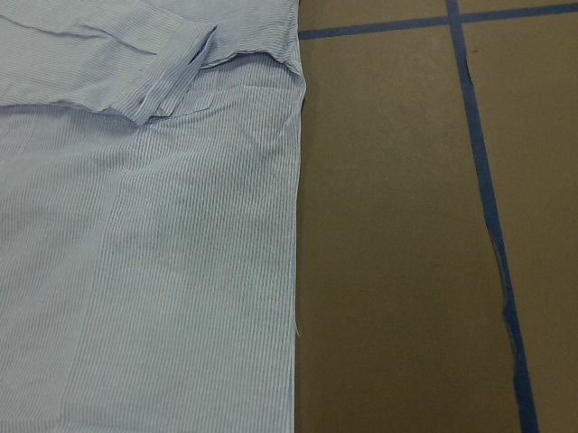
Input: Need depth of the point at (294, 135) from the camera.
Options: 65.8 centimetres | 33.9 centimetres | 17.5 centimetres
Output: 33.9 centimetres
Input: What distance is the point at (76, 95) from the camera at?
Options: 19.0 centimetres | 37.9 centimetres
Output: 37.9 centimetres
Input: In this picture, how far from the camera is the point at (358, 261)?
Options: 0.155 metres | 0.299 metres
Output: 0.299 metres
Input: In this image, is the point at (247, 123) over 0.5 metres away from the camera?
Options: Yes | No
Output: No
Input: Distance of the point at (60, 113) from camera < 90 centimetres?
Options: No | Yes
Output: Yes
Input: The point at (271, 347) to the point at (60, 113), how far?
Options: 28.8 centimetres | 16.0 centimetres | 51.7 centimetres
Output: 28.8 centimetres
